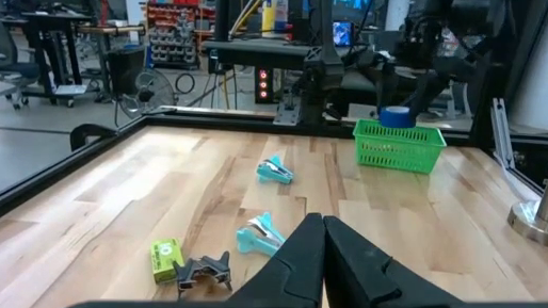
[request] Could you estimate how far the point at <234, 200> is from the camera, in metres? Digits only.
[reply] 0.486
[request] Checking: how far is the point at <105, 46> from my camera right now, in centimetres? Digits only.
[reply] 356.4
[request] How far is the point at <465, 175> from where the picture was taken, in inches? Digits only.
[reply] 24.0
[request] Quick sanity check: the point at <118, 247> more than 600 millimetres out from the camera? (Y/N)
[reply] N
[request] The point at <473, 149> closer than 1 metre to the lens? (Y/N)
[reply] Y
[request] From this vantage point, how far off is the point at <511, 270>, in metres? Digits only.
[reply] 0.369
